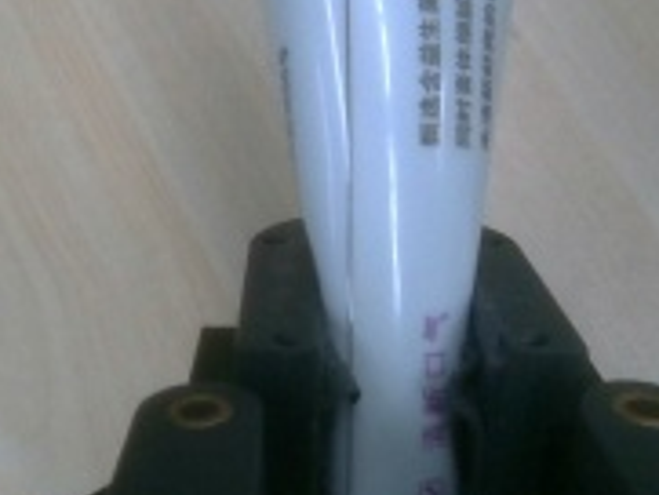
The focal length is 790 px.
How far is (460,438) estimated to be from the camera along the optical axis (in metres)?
0.09

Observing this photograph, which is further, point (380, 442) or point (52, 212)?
point (52, 212)

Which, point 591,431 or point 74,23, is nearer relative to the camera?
point 591,431

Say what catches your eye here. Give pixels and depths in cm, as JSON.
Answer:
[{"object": "tube", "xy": [402, 67], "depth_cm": 7.6}]

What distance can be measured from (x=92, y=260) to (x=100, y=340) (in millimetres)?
17

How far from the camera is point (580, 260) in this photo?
0.16 meters

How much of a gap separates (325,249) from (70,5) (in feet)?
0.40

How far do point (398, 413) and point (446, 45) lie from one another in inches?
1.48

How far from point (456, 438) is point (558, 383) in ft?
0.05

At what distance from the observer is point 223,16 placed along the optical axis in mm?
173

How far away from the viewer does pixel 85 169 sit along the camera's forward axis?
0.552 feet

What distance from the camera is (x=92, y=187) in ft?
0.55

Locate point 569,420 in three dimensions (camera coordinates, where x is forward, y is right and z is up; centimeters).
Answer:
(7.5, 2.2, -1.6)

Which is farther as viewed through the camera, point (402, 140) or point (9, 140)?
point (9, 140)

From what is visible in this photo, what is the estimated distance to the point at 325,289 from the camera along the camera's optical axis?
0.278 feet

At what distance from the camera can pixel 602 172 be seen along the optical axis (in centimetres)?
16.3

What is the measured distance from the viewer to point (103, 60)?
6.80 inches

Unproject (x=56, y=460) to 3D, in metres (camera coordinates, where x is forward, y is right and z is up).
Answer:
(0.158, -0.055, -0.043)
